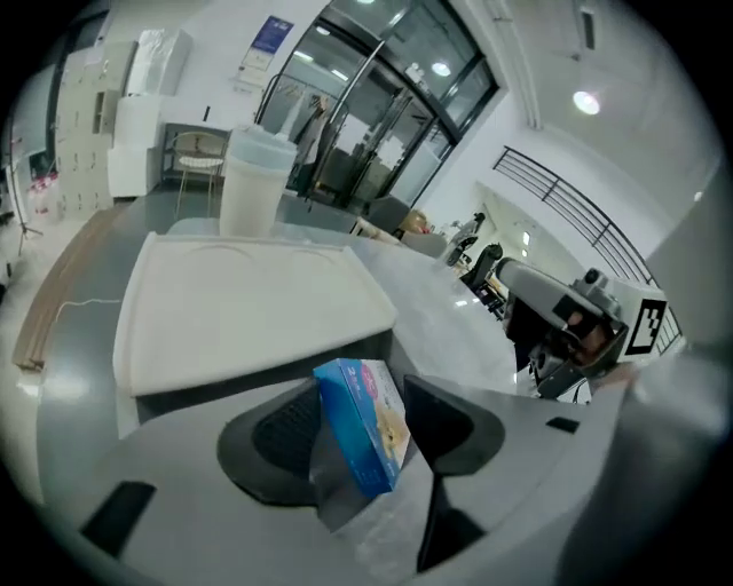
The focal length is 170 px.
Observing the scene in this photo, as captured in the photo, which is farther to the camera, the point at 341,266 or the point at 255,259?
the point at 341,266

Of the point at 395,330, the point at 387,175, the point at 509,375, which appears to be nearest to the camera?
the point at 395,330

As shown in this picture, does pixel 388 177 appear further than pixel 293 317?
Yes

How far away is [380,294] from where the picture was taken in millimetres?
216

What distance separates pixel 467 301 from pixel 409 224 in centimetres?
310.0

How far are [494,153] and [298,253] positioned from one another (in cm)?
531.5

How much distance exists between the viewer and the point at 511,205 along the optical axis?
3084mm

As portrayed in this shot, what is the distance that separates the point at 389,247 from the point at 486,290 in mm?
1480

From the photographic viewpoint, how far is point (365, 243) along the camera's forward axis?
0.532 meters

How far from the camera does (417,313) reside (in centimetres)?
37.7

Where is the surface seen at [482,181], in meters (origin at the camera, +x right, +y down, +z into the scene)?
(3.026, -2.821, 3.355)

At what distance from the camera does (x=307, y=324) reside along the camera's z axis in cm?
14.9

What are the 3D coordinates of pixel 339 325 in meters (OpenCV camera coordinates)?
(-0.022, 0.031, 0.165)

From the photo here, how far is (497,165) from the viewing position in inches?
118.21

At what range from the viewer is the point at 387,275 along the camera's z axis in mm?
441

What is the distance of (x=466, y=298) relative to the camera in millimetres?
711

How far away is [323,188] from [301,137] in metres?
0.941
